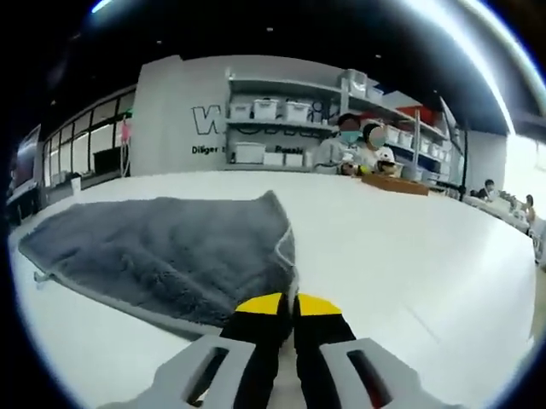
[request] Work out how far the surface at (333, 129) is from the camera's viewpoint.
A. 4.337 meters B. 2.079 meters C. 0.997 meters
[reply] B
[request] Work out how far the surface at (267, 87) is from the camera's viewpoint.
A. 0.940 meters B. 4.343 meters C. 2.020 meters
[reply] C
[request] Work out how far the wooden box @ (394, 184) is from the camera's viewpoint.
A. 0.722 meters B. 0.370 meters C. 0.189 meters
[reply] A
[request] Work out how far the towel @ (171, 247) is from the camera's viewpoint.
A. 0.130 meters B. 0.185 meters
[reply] B
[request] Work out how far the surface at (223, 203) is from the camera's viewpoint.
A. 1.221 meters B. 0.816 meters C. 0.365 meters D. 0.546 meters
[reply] C
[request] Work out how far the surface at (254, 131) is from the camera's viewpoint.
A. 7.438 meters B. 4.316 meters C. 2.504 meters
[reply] C
